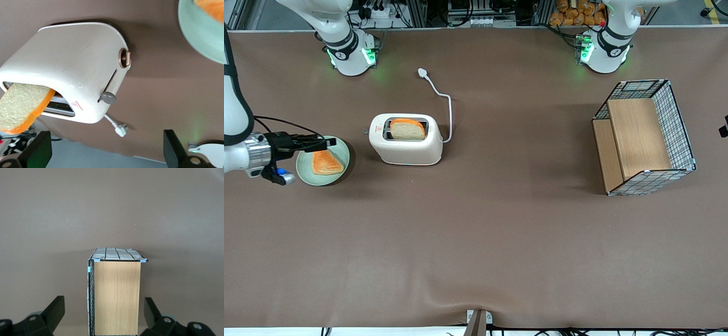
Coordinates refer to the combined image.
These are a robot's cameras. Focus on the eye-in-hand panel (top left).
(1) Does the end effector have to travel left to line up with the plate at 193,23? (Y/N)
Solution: N.
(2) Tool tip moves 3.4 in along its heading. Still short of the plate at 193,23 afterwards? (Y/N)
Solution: Y.
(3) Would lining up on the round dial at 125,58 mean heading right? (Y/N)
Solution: Y.
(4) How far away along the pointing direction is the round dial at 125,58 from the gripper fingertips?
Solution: Approx. 213 mm.
